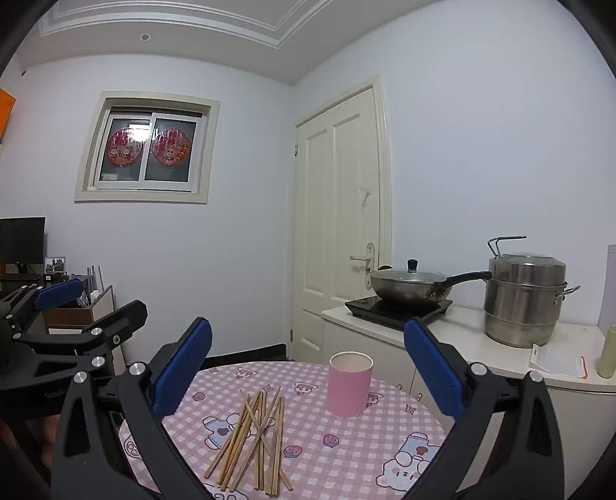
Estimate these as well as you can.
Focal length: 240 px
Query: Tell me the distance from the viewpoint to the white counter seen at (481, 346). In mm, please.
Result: 458 mm
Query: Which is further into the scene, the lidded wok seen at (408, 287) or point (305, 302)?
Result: Point (305, 302)
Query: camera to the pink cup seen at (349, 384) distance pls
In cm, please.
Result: 36 cm
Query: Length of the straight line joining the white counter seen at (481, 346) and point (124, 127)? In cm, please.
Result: 232 cm
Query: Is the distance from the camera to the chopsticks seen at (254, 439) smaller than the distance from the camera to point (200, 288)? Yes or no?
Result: Yes
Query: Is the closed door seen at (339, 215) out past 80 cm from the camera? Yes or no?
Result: Yes
